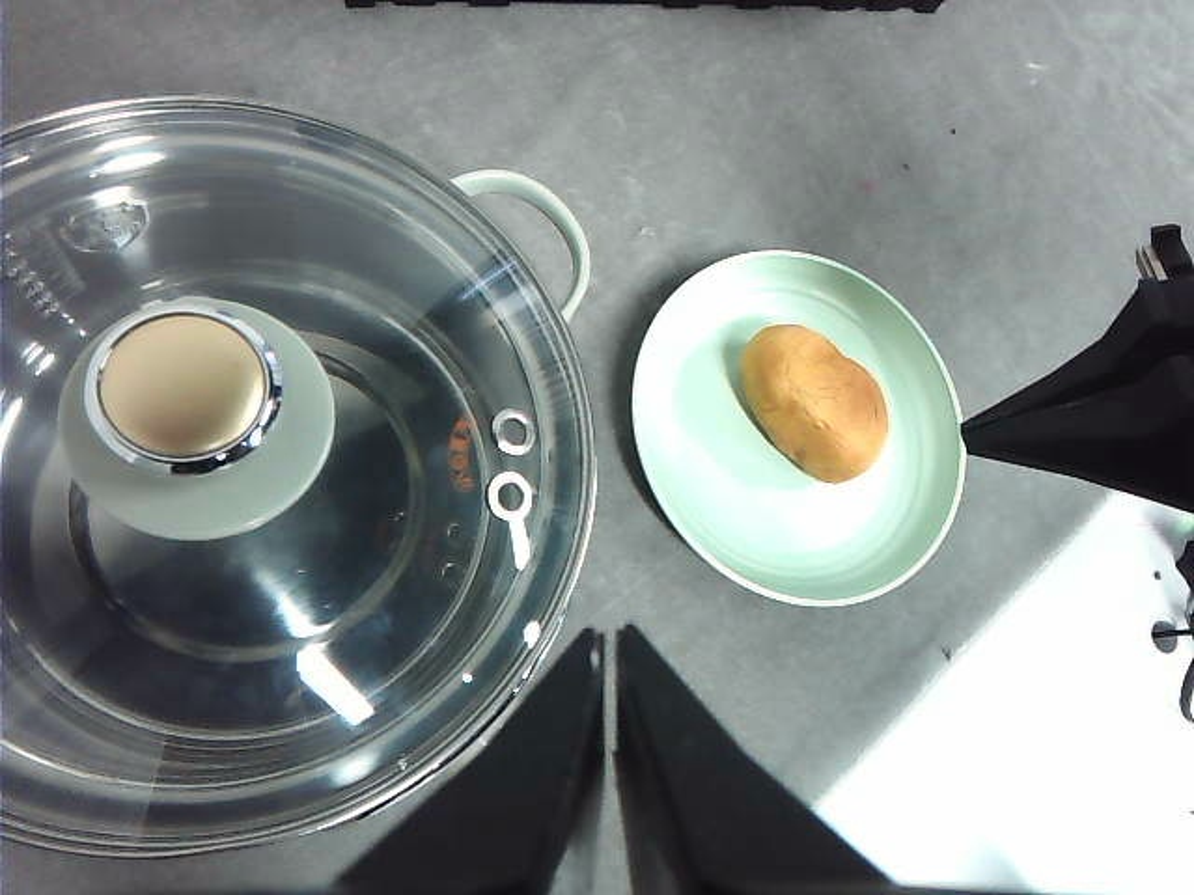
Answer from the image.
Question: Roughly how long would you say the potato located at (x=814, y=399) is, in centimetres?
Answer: ~9.5 centimetres.

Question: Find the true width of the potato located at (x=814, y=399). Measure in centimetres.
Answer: ~6.2 centimetres.

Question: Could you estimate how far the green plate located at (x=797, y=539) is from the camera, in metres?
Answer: ~0.477 metres.

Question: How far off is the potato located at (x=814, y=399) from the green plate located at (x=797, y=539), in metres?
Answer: ~0.081 metres.

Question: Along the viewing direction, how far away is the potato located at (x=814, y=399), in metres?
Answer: ~0.453 metres.

